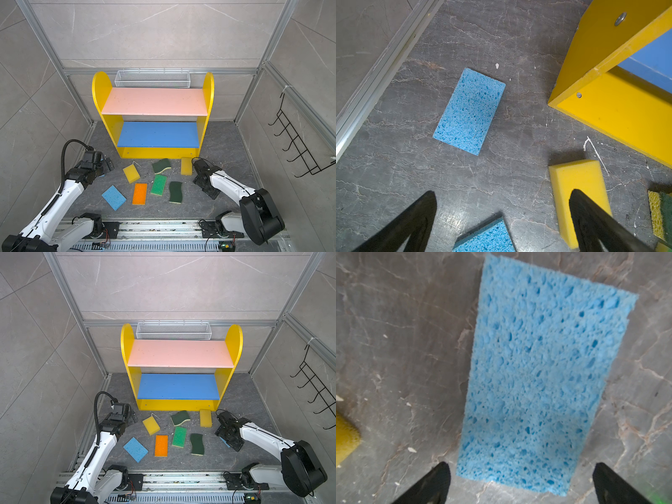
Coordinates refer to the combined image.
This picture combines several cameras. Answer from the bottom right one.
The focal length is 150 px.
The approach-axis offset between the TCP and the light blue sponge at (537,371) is 1.7 cm.
